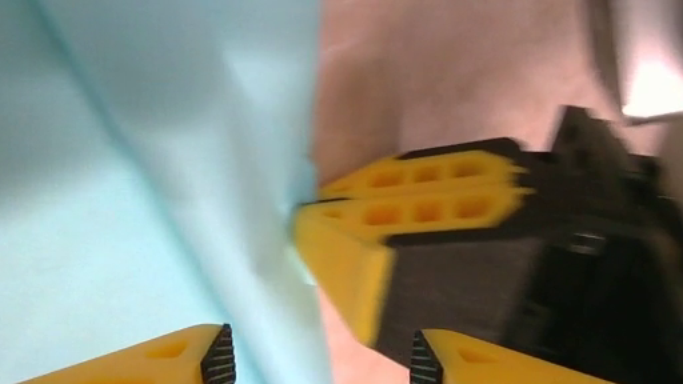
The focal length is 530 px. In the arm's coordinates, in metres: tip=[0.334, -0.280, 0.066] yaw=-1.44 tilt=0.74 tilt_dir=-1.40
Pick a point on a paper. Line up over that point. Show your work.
Paper: at (104, 180)
Where the gripper would land: (169, 225)
Gap right in the picture ≈ -0.013 m
Gap up in the picture ≈ 0.017 m
Picture right, in the arm's axes = (cos(yaw), sin(yaw)) = (cos(-1.44), sin(-1.44)) = (0.130, -0.991)
Picture up, in the arm's axes = (-sin(yaw), cos(yaw)) = (0.991, 0.130)
Move = gap right · picture right + gap up · picture up = -0.013 · (0.130, -0.991) + 0.017 · (0.991, 0.130) = (0.015, 0.015) m
New position = tip + move = (0.334, -0.280) + (0.015, 0.015) = (0.349, -0.265) m
Length of the move = √(0.015² + 0.015²) = 0.021 m
Lined up before moving (within 0.02 m)? 0.021 ≥ 0.02, so no
